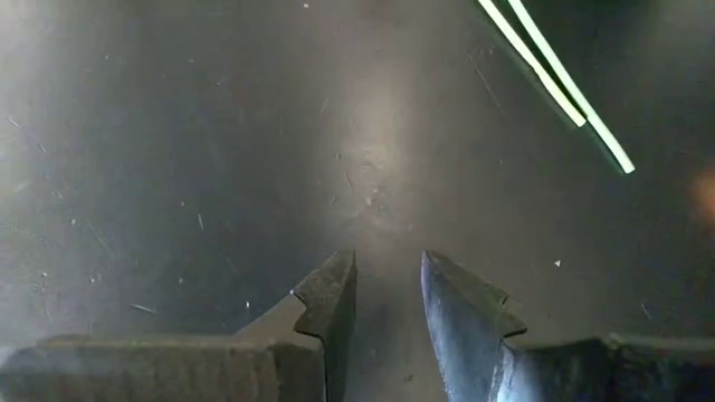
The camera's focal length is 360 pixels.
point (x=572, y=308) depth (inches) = 7.0
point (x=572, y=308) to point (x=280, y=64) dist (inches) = 7.7
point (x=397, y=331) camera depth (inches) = 6.8
